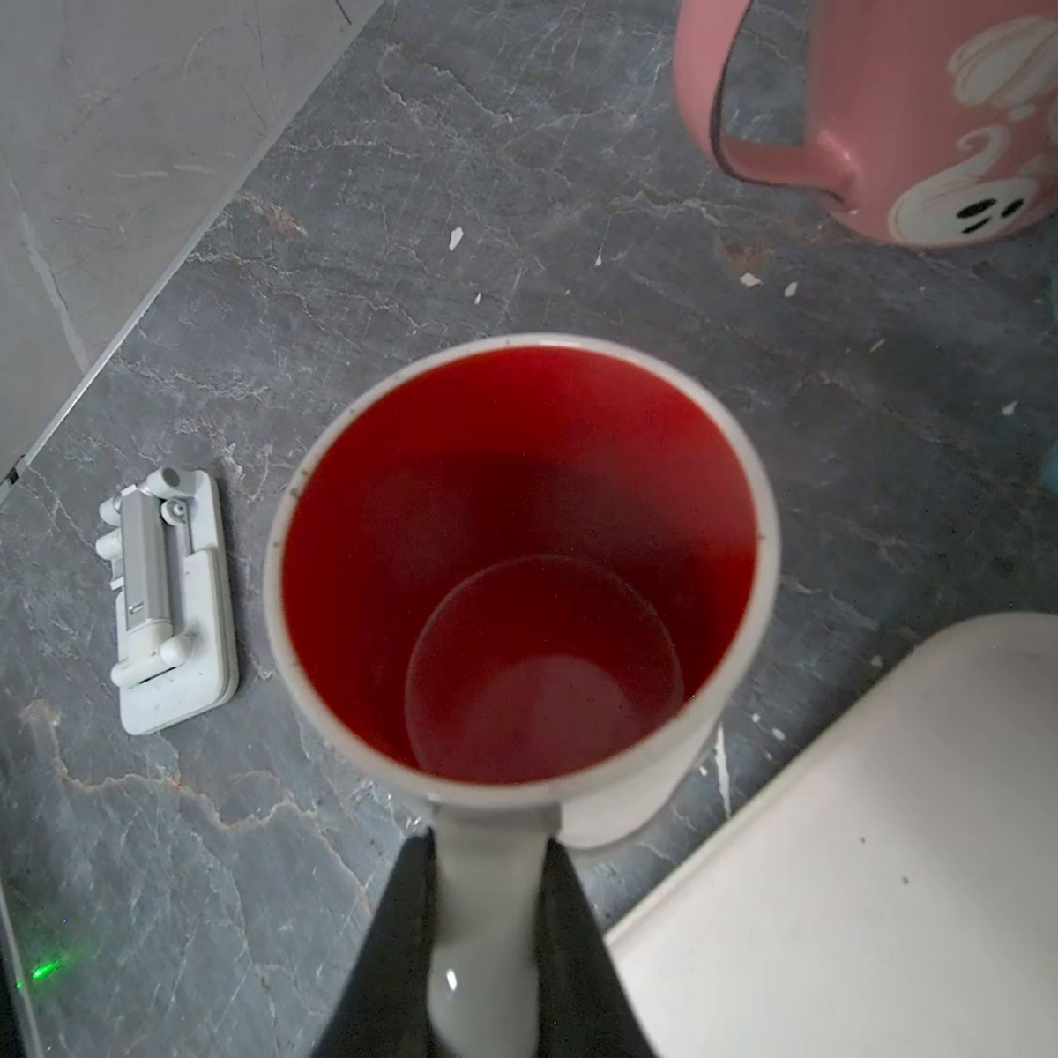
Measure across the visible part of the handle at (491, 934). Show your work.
Real size: about 1.2 cm
Endpoints: (435, 932), (534, 936)
Apparent size = sqrt((534 - 435)^2 + (936 - 932)^2) = 99 px
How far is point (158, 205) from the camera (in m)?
0.399
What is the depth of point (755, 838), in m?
0.175
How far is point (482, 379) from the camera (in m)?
0.118
